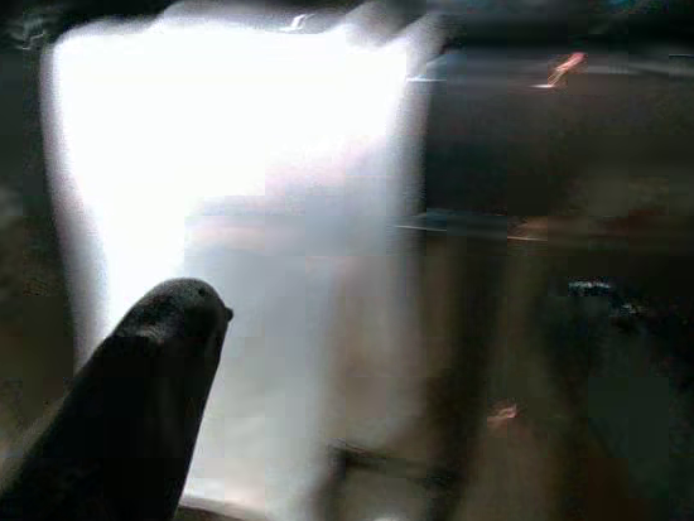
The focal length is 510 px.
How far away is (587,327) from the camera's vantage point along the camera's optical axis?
8.9 centimetres

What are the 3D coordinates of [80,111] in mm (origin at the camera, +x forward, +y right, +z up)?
(170, -89, 50)

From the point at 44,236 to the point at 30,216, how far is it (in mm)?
10

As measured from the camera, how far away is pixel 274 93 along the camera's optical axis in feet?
0.461

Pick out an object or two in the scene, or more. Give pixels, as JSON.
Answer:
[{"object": "cloth", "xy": [246, 201]}]

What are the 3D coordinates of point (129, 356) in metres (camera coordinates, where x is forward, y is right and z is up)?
(0.071, -0.031, -0.013)

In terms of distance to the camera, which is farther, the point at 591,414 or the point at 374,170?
the point at 374,170

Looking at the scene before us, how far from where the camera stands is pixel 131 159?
17.0 centimetres

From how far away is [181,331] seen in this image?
0.081 m

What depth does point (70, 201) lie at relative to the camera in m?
0.196

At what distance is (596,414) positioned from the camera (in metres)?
0.087

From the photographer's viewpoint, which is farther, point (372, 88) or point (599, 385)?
point (372, 88)

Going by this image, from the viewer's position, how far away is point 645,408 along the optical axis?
7.5 cm

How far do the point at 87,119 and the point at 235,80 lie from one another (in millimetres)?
61

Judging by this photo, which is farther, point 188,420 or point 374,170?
point 374,170

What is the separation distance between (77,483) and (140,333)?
2.4 cm

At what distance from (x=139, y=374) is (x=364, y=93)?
9.4 cm

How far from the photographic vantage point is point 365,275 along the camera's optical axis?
16.7 centimetres
